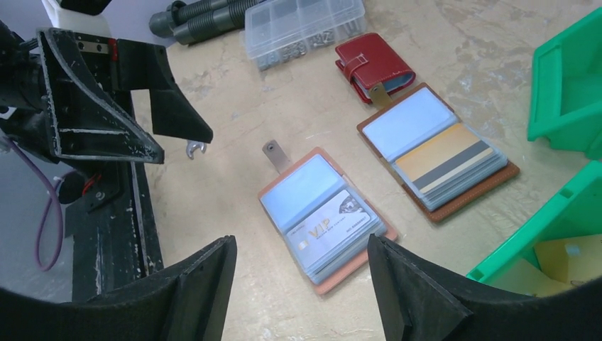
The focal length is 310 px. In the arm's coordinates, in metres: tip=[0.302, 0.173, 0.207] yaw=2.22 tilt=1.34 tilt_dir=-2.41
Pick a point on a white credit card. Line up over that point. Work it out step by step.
White credit card: at (341, 217)
Spot straight below the gripper: (369, 290)
Error right in the image ~ -0.019 m
Error up in the image ~ 0.075 m
Image right, in the arm's axes = (cos(yaw), sin(yaw)) = (cos(2.22), sin(2.22)) = (-0.605, 0.797)
Image up, in the arm's axes = (-sin(yaw), cos(yaw)) = (-0.797, -0.605)
Move = error right * image right + error up * image up = -0.019 * (-0.605, 0.797) + 0.075 * (-0.797, -0.605) = (-0.048, -0.061) m
New position = tip + move = (0.302, 0.173) + (-0.048, -0.061) = (0.254, 0.112) m
Length of the move = sqrt((-0.048)**2 + (-0.061)**2) = 0.078 m
Lined up before moving (within 0.02 m)? 0.078 >= 0.02, so no
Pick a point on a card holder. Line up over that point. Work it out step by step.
Card holder: at (293, 202)
Spot straight below the gripper: (369, 290)
Error right in the image ~ -0.080 m
Error up in the image ~ 0.105 m
Image right, in the arm's axes = (cos(yaw), sin(yaw)) = (cos(2.22), sin(2.22)) = (-0.605, 0.797)
Image up, in the arm's axes = (-sin(yaw), cos(yaw)) = (-0.797, -0.605)
Move = error right * image right + error up * image up = -0.080 * (-0.605, 0.797) + 0.105 * (-0.797, -0.605) = (-0.035, -0.127) m
New position = tip + move = (0.302, 0.173) + (-0.035, -0.127) = (0.267, 0.046) m
Length of the move = sqrt((-0.035)**2 + (-0.127)**2) = 0.132 m
Lined up before moving (within 0.02 m)? 0.132 >= 0.02, so no
